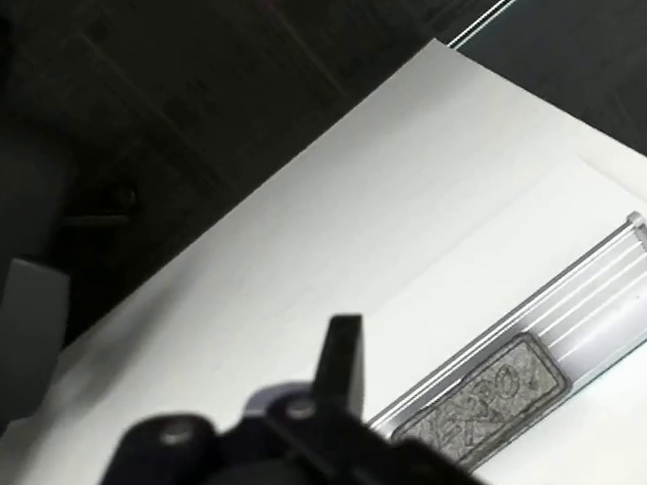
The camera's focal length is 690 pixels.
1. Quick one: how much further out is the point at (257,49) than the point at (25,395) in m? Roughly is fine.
The point at (257,49) is farther by 0.5 m.
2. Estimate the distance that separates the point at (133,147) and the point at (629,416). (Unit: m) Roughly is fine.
Looks like 1.3 m.
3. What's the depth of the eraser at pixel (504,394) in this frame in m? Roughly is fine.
The camera is 0.5 m from the eraser at pixel (504,394).
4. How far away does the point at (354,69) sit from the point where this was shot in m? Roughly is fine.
Roughly 1.5 m from the viewpoint.
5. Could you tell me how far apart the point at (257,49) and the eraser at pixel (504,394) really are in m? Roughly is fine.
About 1.2 m.
